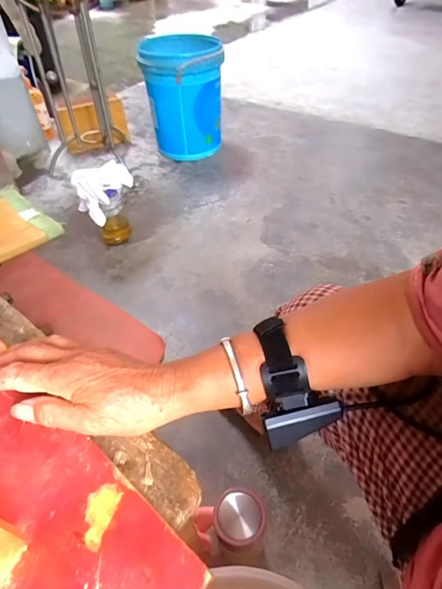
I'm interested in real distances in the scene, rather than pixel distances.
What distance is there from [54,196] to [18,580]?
136.6 centimetres

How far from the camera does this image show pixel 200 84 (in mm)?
1371

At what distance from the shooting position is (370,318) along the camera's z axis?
0.983 ft

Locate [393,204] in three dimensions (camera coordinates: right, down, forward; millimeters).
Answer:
(587, -305, 1302)

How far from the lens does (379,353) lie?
0.962ft

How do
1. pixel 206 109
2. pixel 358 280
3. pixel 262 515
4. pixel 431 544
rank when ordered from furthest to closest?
pixel 206 109, pixel 358 280, pixel 262 515, pixel 431 544

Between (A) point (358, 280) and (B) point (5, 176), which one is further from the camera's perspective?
(B) point (5, 176)

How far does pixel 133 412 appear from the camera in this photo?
0.281 metres

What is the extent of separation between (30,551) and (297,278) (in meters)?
0.911

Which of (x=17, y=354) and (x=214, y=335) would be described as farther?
(x=214, y=335)

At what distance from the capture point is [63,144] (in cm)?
151.8

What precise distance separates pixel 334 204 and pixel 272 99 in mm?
1019

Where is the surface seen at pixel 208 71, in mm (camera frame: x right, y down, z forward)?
(-41, -781, 1380)

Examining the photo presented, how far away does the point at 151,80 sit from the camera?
141.4 centimetres

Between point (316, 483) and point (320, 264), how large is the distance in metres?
0.609

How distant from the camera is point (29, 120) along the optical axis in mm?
1565

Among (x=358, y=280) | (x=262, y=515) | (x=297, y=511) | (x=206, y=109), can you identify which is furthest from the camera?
(x=206, y=109)

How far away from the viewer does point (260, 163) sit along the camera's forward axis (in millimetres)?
1559

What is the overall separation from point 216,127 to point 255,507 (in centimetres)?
139.7

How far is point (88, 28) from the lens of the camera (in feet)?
3.985

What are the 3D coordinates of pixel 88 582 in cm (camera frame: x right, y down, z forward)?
(-7.7, 16.8, 21.9)

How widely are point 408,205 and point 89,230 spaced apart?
1046mm
